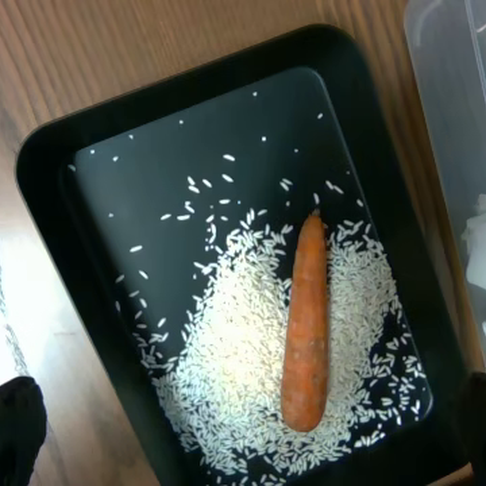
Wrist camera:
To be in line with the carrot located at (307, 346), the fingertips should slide 36 mm to the right.
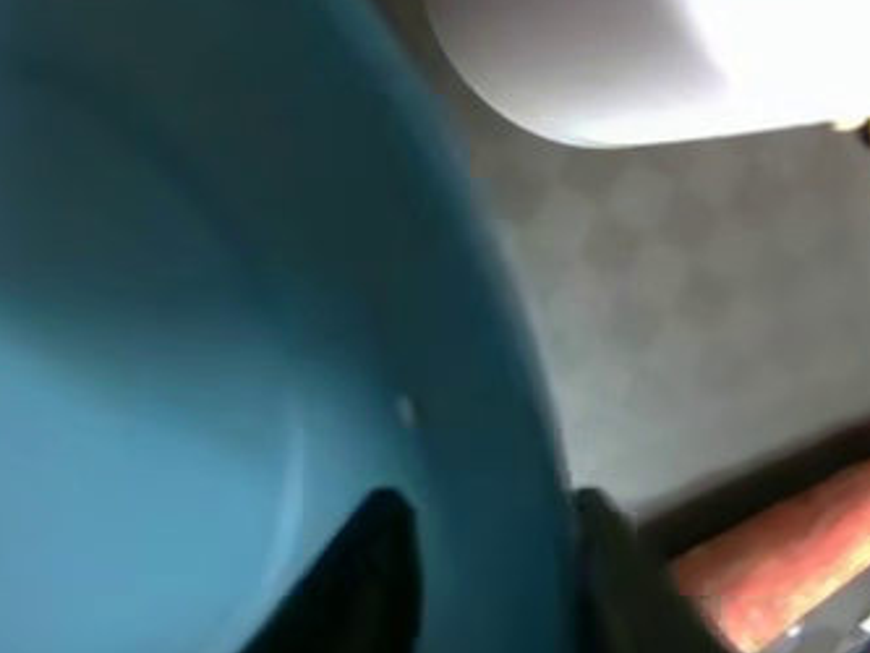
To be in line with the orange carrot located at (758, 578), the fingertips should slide 60 mm to the right.
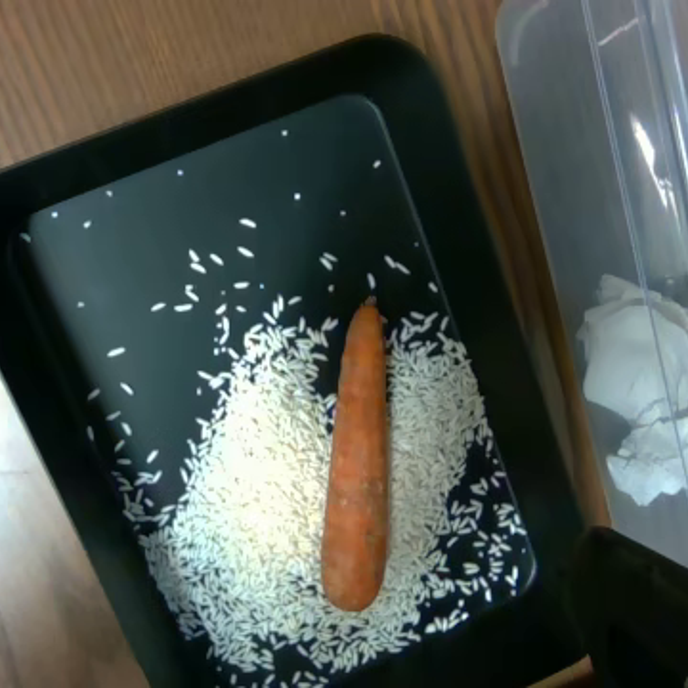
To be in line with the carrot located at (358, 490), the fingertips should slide 36 mm to the right.
